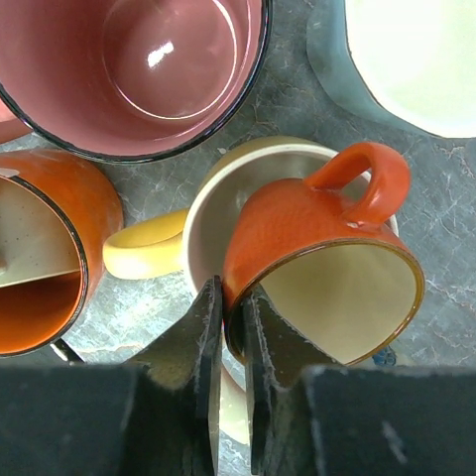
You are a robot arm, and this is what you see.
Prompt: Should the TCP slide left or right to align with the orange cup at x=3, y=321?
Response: Left.

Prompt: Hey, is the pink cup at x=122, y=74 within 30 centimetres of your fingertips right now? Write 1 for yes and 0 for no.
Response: 1

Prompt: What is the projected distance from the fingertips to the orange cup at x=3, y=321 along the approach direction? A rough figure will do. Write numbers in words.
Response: Two centimetres.

